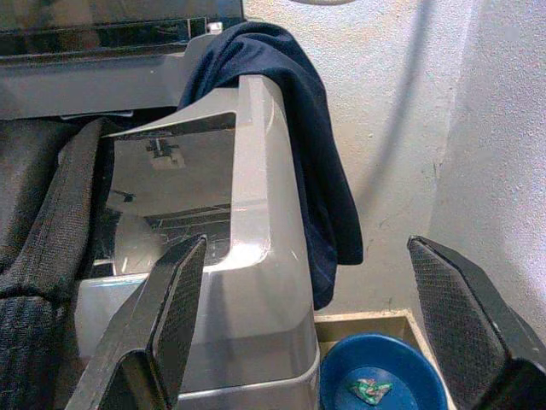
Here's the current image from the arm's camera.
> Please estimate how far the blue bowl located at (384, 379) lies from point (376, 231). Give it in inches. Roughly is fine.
14 in
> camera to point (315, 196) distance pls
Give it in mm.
320 mm
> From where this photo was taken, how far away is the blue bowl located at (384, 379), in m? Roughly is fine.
0.77 m
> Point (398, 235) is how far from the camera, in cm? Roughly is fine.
67 cm
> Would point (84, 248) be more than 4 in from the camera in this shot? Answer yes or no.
yes
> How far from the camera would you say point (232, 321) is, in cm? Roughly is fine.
12 cm
